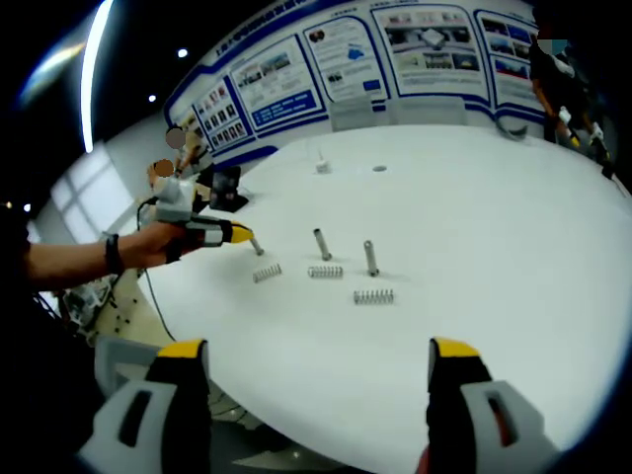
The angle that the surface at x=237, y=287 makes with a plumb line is 90°.
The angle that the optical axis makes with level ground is 37°.
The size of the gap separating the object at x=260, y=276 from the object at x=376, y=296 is 5.7 in.
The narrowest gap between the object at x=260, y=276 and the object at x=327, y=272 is 2.2 in.
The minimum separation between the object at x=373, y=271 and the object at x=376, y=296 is 1.1 in.
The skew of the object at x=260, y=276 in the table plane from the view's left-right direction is 13°.
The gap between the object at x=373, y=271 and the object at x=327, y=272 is 1.6 in.
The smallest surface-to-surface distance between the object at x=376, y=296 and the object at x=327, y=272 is 1.8 in.
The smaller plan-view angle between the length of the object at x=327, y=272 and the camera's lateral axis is 12°.
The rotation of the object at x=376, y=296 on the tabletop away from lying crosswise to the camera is 11°.
